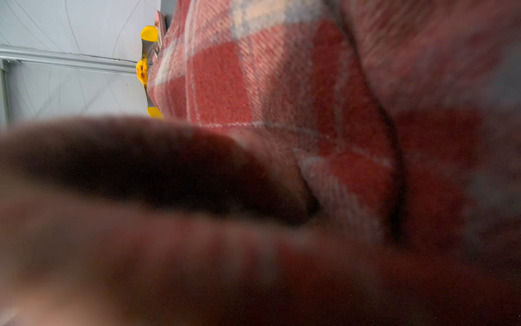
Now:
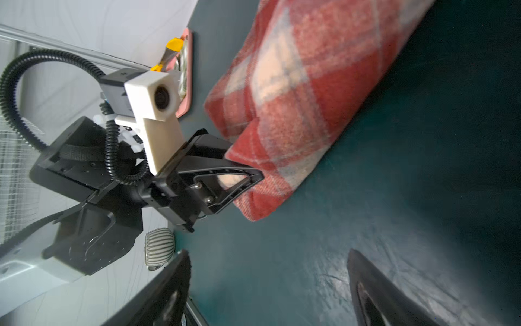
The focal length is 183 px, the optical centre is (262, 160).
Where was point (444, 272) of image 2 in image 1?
out of view
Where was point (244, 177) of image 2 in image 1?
moved
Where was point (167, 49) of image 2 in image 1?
[145, 37]
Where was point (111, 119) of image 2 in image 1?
moved
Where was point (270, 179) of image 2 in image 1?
moved
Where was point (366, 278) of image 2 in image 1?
on the gripper
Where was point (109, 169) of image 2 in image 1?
moved
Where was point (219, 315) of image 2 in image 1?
out of view
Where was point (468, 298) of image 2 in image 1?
out of view
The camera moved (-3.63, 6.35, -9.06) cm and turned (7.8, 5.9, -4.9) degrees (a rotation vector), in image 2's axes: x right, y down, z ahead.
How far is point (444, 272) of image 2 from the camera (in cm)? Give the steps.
Match in image 1: out of view, so can't triangulate
Depth ≈ 10.7 cm
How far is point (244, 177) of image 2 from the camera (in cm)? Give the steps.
Match in image 1: it moved, so can't triangulate
Depth ≈ 17.3 cm
